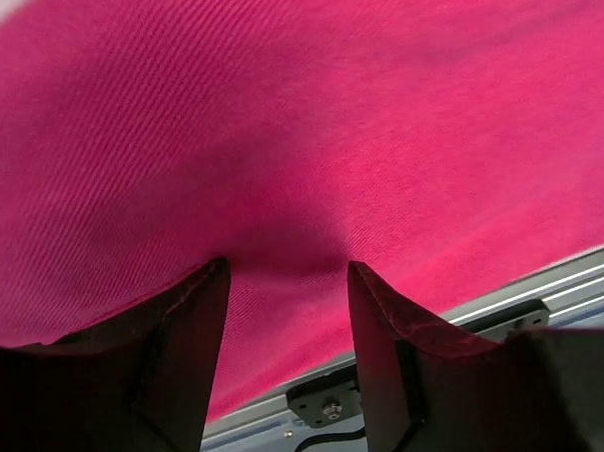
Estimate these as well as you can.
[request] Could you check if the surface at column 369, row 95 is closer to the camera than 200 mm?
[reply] yes
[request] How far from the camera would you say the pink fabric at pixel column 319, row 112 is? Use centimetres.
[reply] about 12.1 cm
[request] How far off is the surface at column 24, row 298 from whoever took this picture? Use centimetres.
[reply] about 12.9 cm
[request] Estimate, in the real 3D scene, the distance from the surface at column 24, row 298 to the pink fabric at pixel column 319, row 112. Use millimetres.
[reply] about 114 mm
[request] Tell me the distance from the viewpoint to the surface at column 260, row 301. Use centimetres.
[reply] about 16.5 cm
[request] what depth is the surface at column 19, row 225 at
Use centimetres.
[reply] about 11.4 cm
